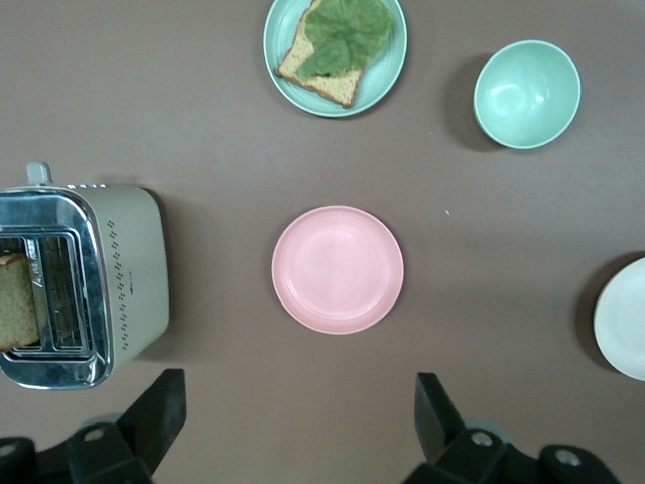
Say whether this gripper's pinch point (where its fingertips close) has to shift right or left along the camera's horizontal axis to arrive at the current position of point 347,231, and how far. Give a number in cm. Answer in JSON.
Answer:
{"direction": "right", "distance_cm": 4.3}

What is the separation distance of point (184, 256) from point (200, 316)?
101mm

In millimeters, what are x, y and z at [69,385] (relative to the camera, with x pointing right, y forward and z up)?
(-329, 496, -178)

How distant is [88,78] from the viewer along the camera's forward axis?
594 millimetres

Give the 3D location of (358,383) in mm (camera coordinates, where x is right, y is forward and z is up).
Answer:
(54, 643, -226)

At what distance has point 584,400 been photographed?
2.038 ft

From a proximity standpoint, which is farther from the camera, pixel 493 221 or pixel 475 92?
pixel 493 221

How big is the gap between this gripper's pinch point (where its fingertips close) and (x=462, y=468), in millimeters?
85

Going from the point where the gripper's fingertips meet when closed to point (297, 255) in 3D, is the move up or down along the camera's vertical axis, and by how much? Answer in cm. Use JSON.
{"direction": "up", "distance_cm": 4.8}

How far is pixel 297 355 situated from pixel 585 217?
492 mm

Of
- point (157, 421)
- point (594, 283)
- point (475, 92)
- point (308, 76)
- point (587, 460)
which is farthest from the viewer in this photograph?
point (594, 283)

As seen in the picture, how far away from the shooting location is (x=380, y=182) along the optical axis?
59.2cm

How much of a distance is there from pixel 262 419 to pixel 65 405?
0.354m

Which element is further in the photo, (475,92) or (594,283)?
(594,283)

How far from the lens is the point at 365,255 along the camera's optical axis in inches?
23.88

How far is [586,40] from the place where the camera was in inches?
21.37

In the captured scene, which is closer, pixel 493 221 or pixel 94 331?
pixel 94 331

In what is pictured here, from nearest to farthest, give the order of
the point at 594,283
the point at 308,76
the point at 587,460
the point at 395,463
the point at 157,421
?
the point at 587,460 < the point at 157,421 < the point at 308,76 < the point at 594,283 < the point at 395,463

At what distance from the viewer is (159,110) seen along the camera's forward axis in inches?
23.42

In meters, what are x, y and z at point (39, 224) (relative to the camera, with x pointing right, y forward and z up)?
(-0.333, 0.450, 0.026)

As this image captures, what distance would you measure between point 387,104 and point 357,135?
62mm

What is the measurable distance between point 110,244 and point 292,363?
33.3 cm

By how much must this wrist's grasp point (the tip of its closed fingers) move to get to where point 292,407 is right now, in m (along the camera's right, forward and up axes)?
(-0.045, 0.493, -0.210)

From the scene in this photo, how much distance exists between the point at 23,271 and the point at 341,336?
1.433 feet

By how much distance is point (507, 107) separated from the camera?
55.4cm

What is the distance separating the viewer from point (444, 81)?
0.563 m

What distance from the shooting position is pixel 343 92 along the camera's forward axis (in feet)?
1.833
